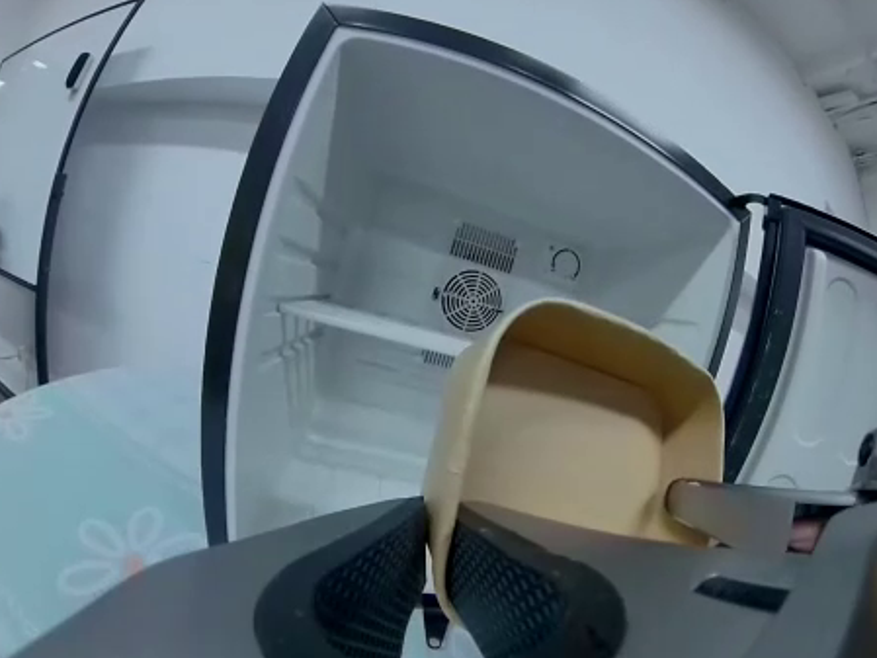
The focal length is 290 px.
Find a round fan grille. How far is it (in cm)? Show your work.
Position in the image: (471, 293)
Opposite edges: (440, 300), (501, 300)
Apparent span = 501 - 440 = 61 px
Physical span: about 8.2 cm
Depth = focal length * physical span / apparent span = 290 * 8.2 / 61 = 39.0 cm
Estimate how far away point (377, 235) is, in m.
0.355
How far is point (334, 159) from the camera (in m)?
0.208
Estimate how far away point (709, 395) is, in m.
0.138
